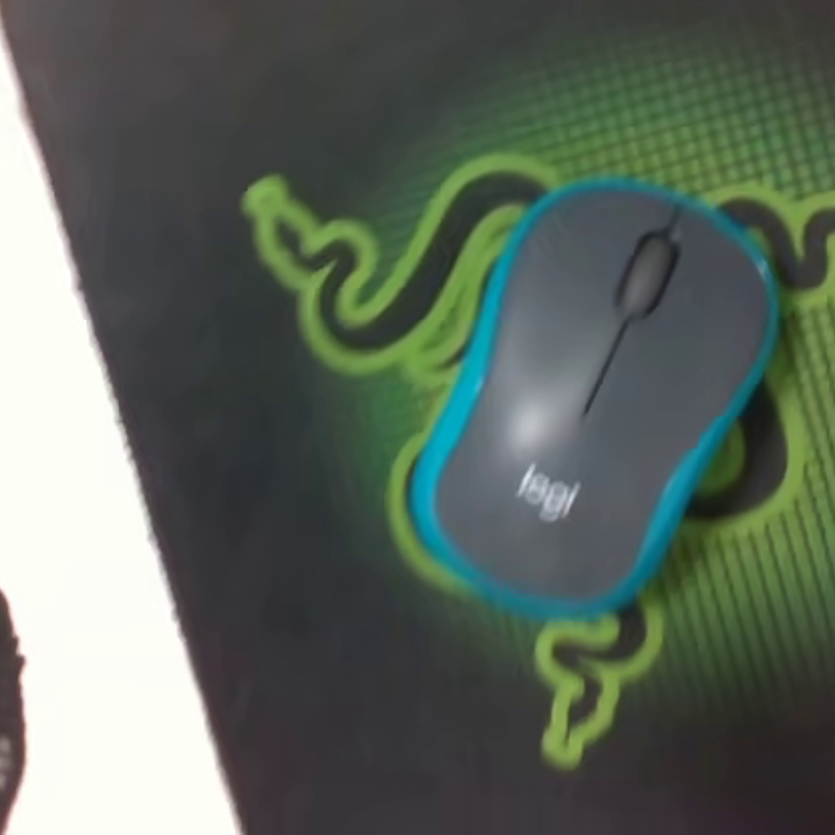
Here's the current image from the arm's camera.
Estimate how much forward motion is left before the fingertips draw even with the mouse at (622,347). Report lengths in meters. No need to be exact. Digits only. 0.12
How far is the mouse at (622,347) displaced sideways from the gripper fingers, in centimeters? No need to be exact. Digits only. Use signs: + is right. 3
